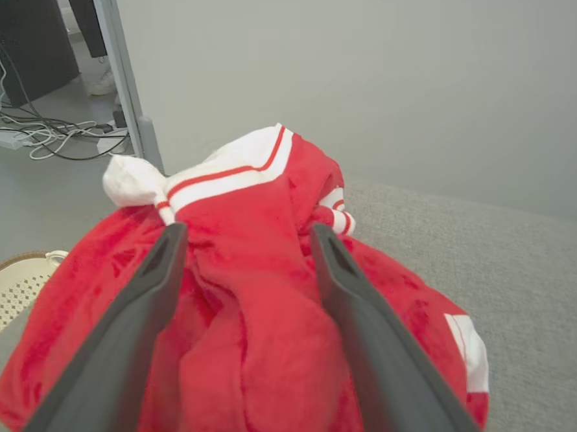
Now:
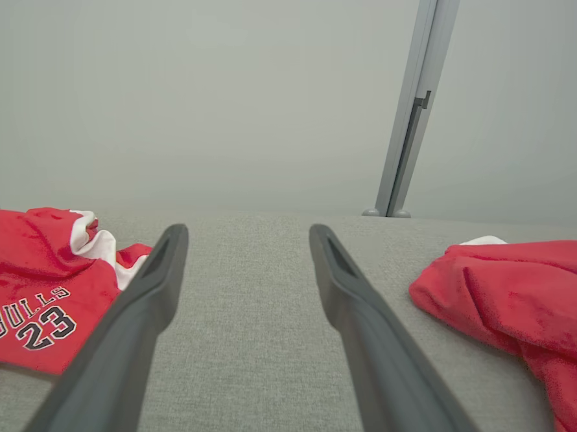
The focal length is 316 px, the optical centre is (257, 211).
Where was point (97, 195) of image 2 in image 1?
hidden
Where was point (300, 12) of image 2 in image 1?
out of view
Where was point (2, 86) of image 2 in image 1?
[170, 3]
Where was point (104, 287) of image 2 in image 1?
hidden
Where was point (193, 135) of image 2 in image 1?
[394, 77]
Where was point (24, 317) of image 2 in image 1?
hidden
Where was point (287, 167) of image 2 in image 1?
[524, 137]
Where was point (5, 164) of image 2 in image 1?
[165, 96]
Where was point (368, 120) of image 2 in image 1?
out of view
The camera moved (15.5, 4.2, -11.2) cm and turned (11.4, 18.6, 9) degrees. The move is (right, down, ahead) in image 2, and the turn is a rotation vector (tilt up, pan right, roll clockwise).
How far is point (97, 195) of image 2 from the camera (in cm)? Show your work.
In image 1: hidden, so can't triangulate
Depth ≈ 77.9 cm
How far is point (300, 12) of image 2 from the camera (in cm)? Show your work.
In image 1: out of view, so can't triangulate
Depth ≈ 56.8 cm
